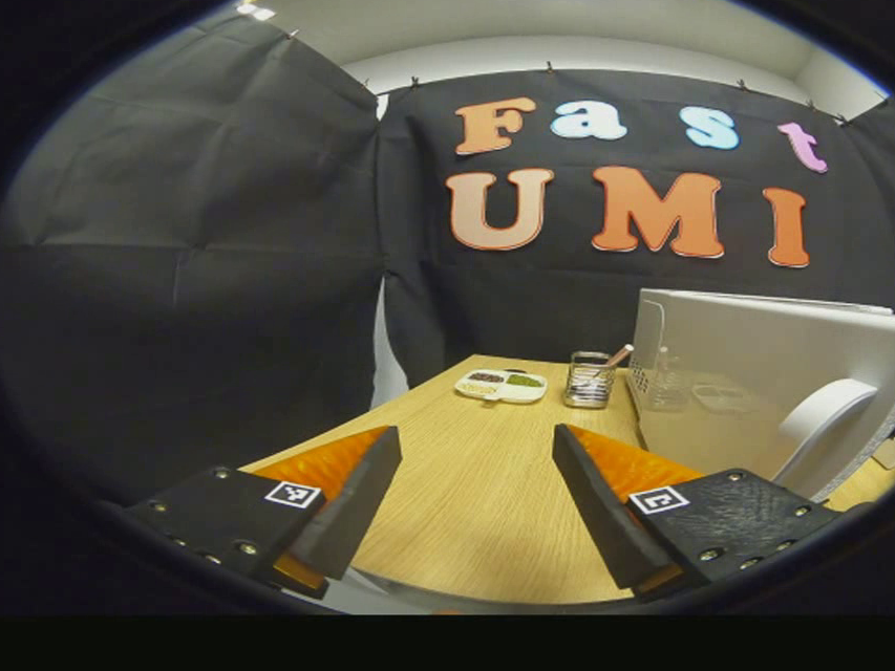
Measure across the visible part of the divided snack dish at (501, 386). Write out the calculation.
Physical size ≈ 18.5 cm
Edges: (457, 381), (545, 389)
Size in the image = sqrt((545 - 457)^2 + (389 - 381)^2) = 88 px
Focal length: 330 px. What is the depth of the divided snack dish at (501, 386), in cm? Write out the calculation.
Distance = focal length * physical size / size in the image = 330 * 18.5 / 88 = 69.4 cm
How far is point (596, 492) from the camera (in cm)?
9.2
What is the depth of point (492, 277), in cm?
100.3
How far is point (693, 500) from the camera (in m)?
0.067
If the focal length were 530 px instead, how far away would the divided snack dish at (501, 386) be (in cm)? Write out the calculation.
Distance = focal length * physical size / size in the image = 530 * 18.5 / 88 = 111.4 cm
